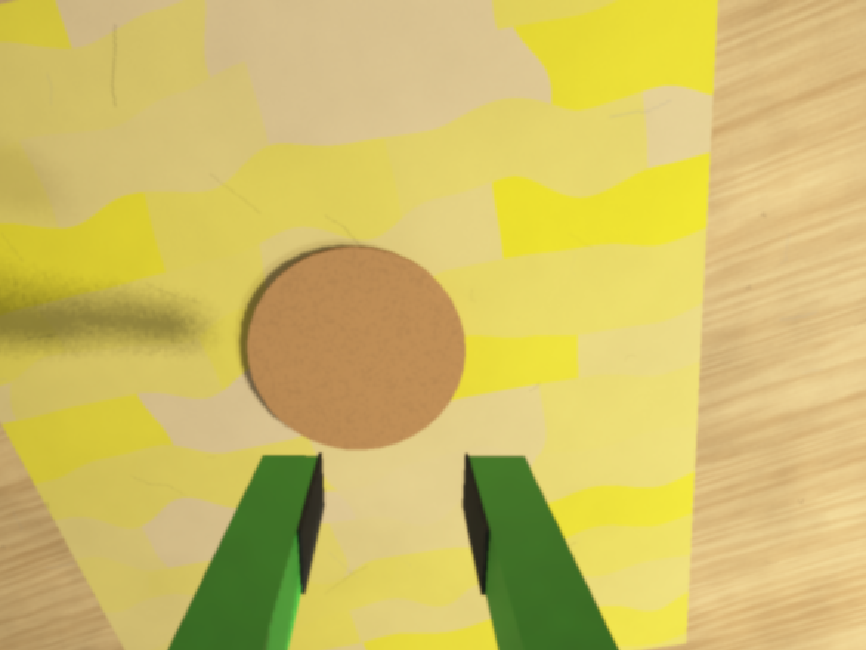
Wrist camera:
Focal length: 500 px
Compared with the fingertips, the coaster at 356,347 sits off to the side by 1.5cm left.
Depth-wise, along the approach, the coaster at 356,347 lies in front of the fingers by 9.0cm.
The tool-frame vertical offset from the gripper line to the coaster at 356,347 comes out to 0.3cm up.
